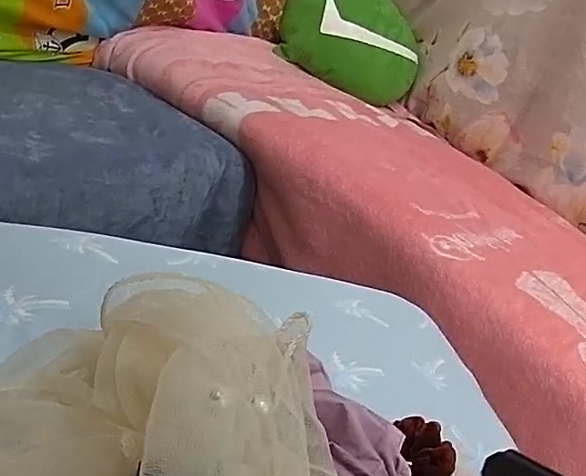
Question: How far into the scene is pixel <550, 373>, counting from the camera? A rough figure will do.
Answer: 0.54 metres

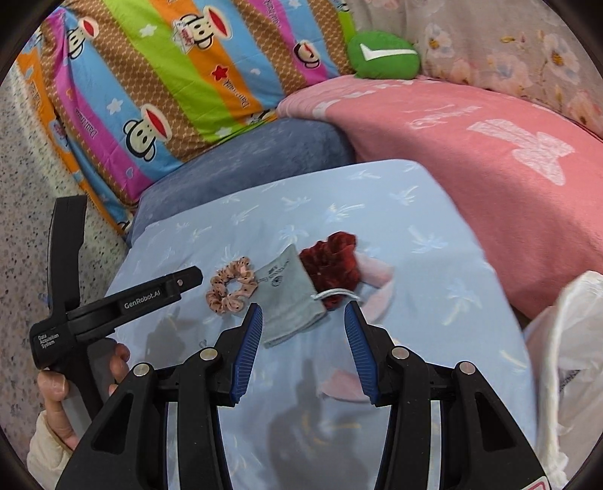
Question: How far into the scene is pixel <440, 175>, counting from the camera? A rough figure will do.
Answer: 0.35 metres

